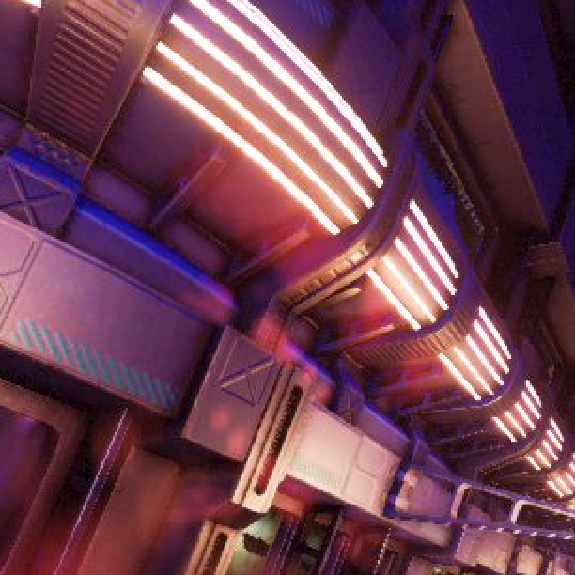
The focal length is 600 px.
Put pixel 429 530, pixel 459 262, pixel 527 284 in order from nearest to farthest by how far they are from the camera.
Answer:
1. pixel 459 262
2. pixel 429 530
3. pixel 527 284

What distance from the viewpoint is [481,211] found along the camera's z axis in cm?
862

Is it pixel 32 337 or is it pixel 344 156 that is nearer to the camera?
pixel 32 337

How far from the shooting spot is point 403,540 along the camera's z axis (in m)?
7.29

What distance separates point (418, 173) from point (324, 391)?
6.79ft

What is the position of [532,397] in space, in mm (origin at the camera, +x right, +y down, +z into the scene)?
(3140, 1439, 7624)

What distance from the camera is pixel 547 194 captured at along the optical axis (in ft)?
28.5

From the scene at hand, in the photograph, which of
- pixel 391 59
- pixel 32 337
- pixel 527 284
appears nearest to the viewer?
pixel 32 337

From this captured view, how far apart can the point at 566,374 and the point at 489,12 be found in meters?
8.23

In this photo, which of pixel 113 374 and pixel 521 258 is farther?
pixel 521 258

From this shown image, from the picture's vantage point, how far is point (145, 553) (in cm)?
387

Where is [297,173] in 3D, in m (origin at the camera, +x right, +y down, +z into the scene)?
(0.06, -0.68, 4.03)

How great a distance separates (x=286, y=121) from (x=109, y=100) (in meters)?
1.02

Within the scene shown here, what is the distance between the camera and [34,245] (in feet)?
11.0

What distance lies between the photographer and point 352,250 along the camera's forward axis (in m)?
4.35

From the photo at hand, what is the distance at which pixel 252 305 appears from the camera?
180 inches

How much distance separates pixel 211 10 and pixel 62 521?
3.10 metres

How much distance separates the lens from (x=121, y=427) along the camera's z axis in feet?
11.7

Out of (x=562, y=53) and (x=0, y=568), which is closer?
(x=0, y=568)

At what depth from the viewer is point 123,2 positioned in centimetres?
331

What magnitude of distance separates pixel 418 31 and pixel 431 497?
15.9 ft

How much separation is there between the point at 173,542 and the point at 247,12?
3238 mm

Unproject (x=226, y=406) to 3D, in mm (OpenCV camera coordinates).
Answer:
(-385, 760, 3694)
